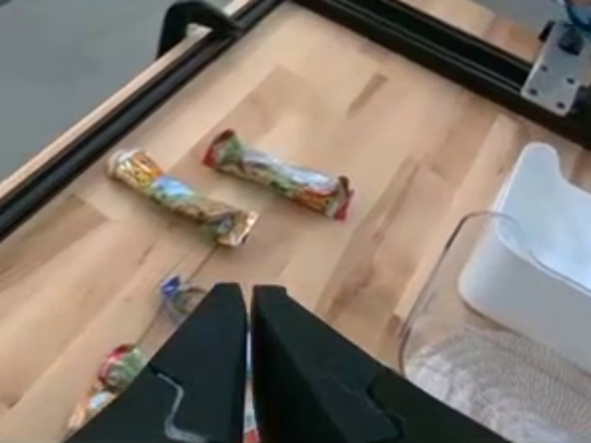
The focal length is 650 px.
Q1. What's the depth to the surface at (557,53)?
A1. Approximately 77 cm.

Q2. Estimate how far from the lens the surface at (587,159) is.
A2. Approximately 72 cm.

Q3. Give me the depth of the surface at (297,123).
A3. Approximately 64 cm.

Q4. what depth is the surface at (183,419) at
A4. Approximately 6 cm.

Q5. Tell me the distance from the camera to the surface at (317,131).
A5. Approximately 64 cm.

